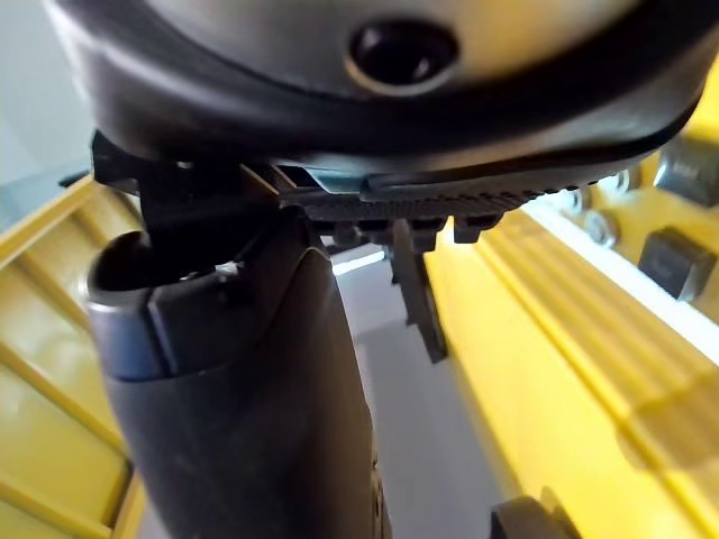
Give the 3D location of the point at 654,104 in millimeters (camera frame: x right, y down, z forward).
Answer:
(45, -27, 52)

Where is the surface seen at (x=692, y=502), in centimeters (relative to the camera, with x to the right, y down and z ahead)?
(9.5, 6.5, 9.6)

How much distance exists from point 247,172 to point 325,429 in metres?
0.052

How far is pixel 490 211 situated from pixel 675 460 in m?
0.097

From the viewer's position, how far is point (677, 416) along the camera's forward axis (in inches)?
4.14

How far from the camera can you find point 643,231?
0.146m

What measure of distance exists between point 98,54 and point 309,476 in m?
0.075

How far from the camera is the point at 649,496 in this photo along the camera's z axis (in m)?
0.112

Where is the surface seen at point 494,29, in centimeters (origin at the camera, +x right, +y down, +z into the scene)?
(1.6, -3.0, 4.1)

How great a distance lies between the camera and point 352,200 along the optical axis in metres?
0.083

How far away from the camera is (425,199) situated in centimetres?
7.6

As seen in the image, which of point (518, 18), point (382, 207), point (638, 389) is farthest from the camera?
point (638, 389)

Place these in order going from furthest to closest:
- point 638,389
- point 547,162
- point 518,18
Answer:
point 638,389, point 547,162, point 518,18

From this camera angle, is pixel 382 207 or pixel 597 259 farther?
pixel 597 259

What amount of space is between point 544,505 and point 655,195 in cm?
19.3

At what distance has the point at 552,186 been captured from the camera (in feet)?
0.227

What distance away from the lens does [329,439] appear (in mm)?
69

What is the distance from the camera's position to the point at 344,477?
0.243 feet

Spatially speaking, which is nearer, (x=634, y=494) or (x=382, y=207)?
(x=382, y=207)

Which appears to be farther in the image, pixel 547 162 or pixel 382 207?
pixel 382 207

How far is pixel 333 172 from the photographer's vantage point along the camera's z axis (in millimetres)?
64

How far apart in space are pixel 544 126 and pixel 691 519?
0.125m

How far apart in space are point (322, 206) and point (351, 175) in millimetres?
24
